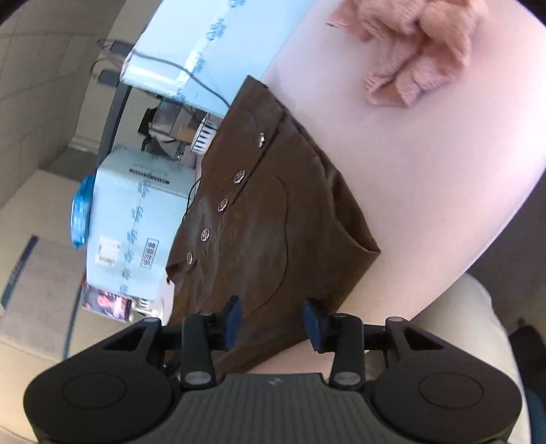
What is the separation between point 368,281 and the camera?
0.135 metres

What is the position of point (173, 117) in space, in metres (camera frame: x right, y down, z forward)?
(-0.994, -1.249, 2.194)

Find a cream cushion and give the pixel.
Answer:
(478, 342)

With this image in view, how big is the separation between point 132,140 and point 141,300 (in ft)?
12.290

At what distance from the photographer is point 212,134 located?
63.7 centimetres

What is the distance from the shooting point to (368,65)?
178 mm

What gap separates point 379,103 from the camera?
0.497 ft

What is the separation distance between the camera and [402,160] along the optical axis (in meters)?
0.133

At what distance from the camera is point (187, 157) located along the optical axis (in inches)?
36.80

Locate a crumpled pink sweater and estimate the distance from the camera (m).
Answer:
(420, 51), 0.111 m

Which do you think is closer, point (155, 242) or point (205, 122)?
point (205, 122)

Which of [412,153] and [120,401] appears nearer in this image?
[120,401]

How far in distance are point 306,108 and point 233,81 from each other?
29.9cm

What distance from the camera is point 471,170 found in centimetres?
9.2

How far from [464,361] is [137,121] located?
4438 mm

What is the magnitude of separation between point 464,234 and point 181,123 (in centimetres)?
264.2

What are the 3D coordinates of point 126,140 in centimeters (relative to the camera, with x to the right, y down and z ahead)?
(-245.4, -170.3, 349.6)

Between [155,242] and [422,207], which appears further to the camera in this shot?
[155,242]

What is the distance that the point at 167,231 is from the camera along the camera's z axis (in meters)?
0.687
